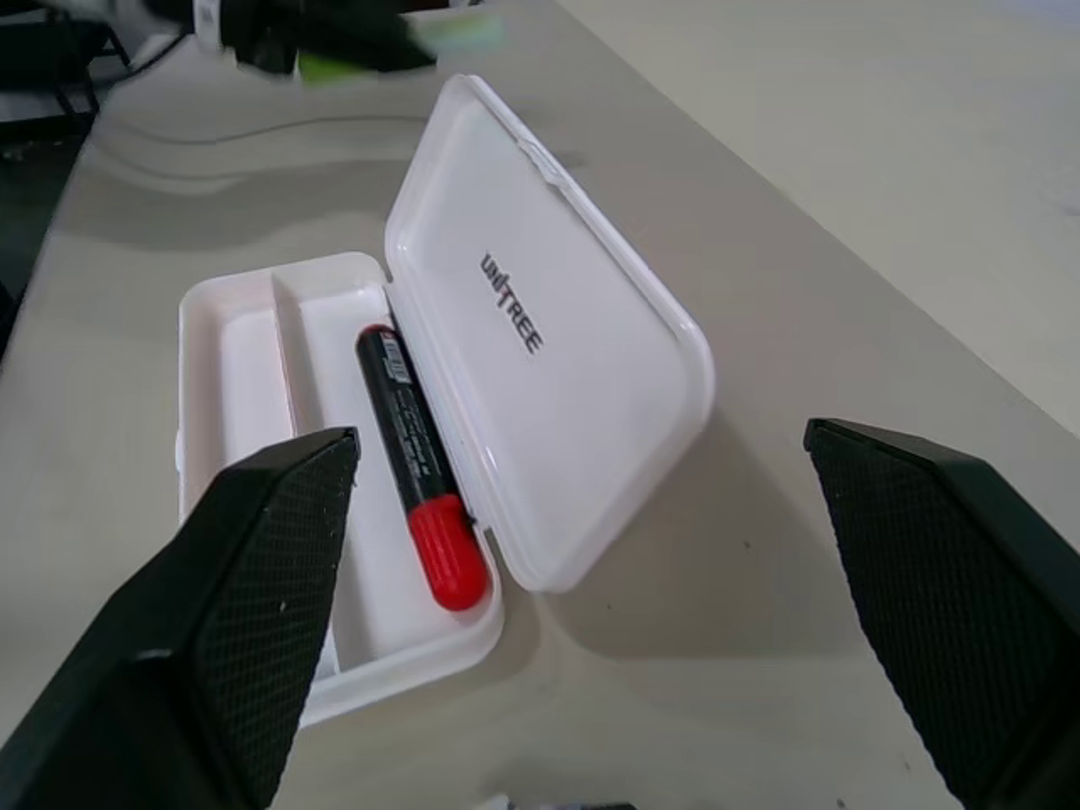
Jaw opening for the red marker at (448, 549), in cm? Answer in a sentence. The red marker at (448, 549) is approximately 1.7 centimetres in width.
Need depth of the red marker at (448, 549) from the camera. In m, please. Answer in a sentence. The z-distance from the camera to the red marker at (448, 549) is 0.195 metres.
